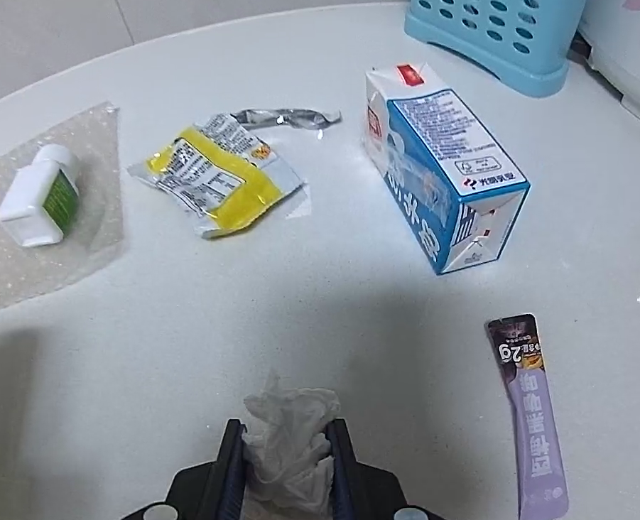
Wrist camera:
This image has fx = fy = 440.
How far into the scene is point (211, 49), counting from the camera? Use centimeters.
39.2 cm.

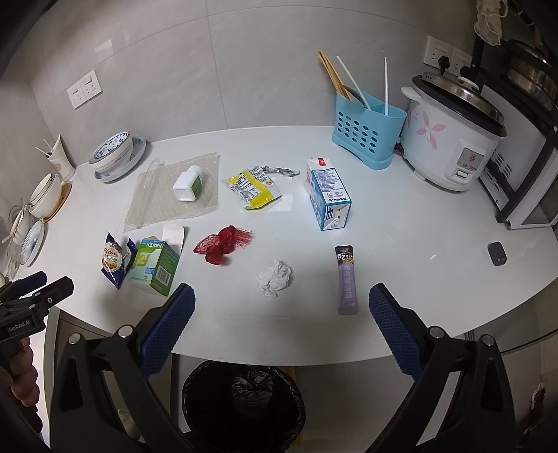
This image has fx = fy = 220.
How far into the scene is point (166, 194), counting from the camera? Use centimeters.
40.4 cm.

